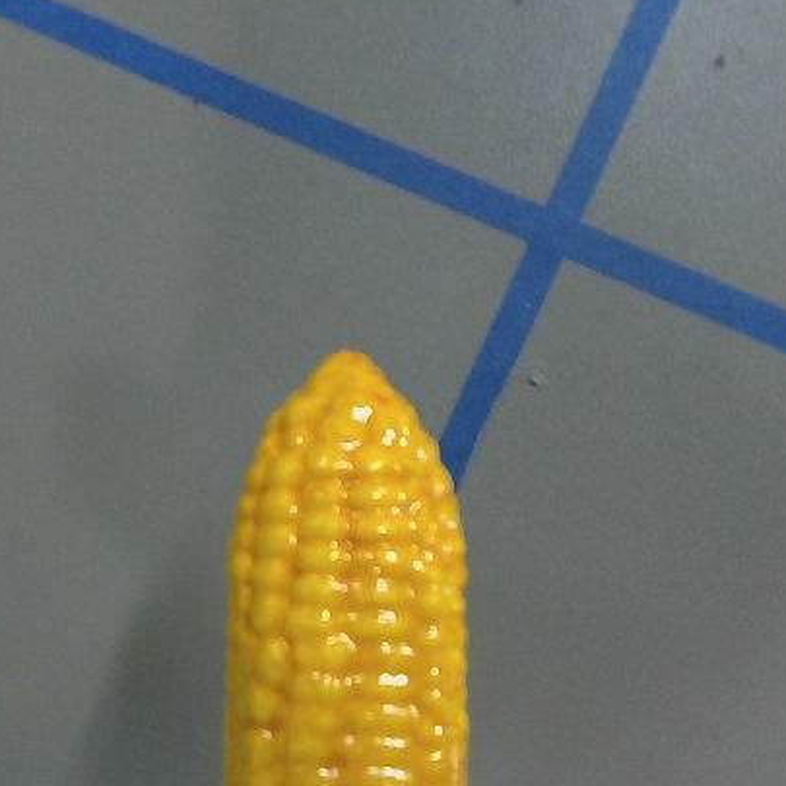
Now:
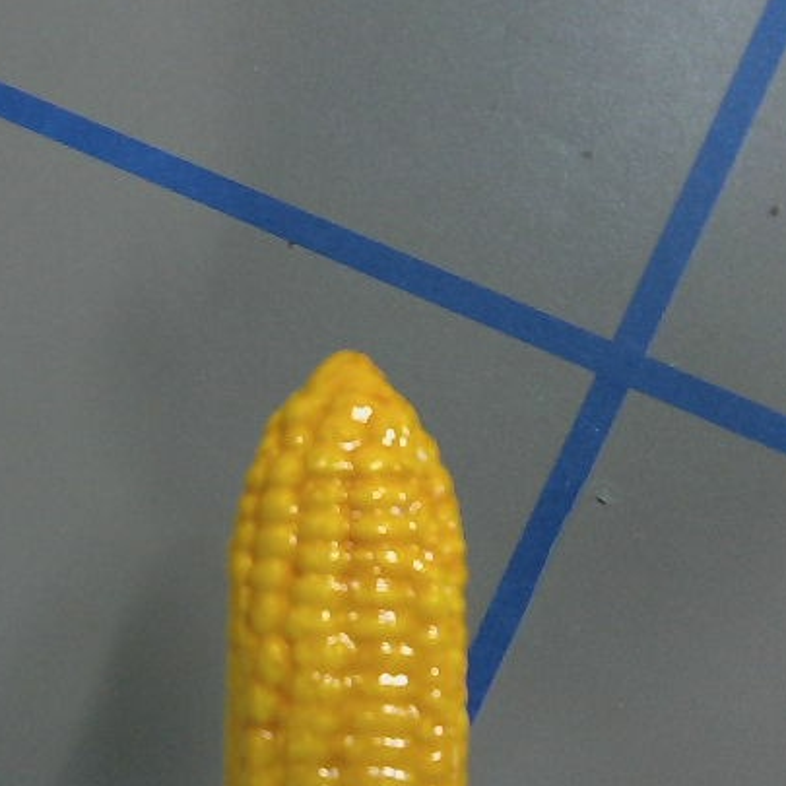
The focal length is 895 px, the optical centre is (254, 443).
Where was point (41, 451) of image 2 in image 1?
out of view
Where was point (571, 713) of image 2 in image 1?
[501, 612]
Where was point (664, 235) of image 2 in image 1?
[602, 90]
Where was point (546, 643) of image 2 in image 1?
[474, 538]
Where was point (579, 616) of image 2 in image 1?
[509, 508]
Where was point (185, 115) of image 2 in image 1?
out of view
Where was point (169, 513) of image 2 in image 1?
[65, 404]
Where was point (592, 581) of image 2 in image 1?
[524, 469]
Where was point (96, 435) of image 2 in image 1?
out of view
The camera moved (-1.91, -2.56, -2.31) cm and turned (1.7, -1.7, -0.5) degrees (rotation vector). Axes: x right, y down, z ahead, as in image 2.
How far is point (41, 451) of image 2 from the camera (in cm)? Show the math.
Same point in image 1: out of view, so can't triangulate
Estimated depth ≈ 28.0 cm
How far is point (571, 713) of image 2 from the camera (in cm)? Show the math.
Same point in image 1: (501, 612)
Lens distortion: small
Corrected for the turn = (501, 612) rotated by (-1.7, 1.7, 0.5) degrees = (530, 644)
Disparity in y = 644 - 713 = -69 px
Pixels from centre = 644 - 443 = 201 px
Depth = (focal length * move down - pixels from centre * move ahead) / disparity = (895 * (-2.56) - 201 * (-2.31)) / (-69) = (-2291.2 - (-464.31)) / (-69) = -1826.89 / (-69) = 26.5 cm
